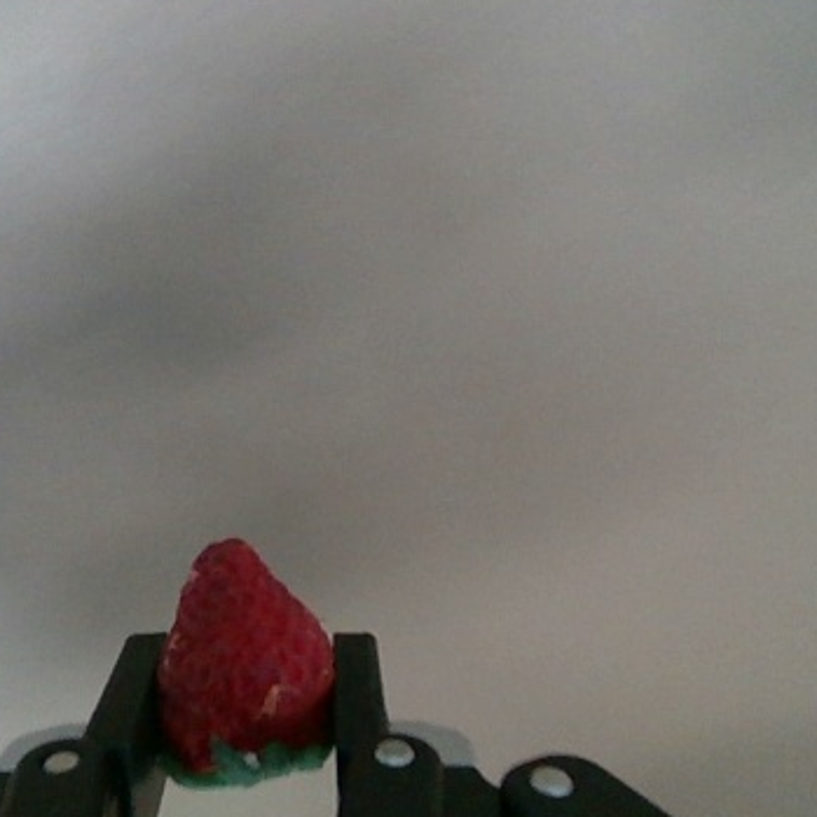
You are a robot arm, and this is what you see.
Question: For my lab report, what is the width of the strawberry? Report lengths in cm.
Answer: 2.7 cm

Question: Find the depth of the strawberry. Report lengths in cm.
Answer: 13.7 cm

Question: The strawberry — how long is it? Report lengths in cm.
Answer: 3.8 cm

